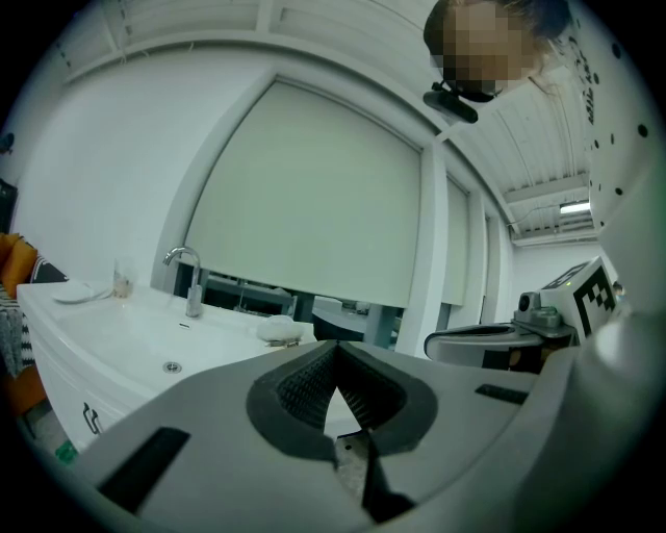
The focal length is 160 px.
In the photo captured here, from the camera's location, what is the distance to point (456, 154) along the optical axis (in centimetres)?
133.2

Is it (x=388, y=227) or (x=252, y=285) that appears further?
(x=252, y=285)

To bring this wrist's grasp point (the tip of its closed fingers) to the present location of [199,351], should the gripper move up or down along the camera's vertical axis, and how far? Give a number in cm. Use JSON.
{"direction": "down", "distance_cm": 18.1}

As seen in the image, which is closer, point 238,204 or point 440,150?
point 238,204

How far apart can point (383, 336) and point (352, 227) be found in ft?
3.649

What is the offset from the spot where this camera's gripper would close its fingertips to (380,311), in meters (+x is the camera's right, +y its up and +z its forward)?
(0.428, -0.397, 1.334)

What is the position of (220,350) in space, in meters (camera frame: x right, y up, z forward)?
(-0.334, -0.248, 0.363)

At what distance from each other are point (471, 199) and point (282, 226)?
240.4 cm

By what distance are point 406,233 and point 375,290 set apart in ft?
1.739

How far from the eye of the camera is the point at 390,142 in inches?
45.61

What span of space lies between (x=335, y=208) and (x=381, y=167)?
580 millimetres

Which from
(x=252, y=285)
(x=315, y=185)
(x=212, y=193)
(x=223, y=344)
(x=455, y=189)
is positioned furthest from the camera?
(x=455, y=189)

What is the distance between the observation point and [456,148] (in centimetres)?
127.0

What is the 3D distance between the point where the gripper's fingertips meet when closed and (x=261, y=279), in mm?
776

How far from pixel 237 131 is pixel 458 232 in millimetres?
2228

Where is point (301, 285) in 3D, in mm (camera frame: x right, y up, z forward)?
(-188, -116, 858)

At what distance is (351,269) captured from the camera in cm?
97.6

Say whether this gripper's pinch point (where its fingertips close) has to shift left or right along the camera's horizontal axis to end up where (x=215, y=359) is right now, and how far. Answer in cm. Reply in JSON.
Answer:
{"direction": "left", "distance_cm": 31.6}

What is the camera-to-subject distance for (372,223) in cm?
104.3

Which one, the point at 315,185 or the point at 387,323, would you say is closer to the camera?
the point at 315,185

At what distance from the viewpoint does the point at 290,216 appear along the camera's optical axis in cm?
84.1

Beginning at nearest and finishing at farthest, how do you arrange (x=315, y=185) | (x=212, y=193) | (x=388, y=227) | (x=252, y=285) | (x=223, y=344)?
(x=223, y=344), (x=212, y=193), (x=315, y=185), (x=388, y=227), (x=252, y=285)

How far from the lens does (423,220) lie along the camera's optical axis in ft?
3.971

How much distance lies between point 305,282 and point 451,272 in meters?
1.489

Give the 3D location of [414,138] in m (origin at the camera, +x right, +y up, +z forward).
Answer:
(0.807, 1.281, 1.237)

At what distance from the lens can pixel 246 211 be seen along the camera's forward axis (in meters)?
0.752

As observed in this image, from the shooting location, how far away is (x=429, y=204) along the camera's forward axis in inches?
46.42
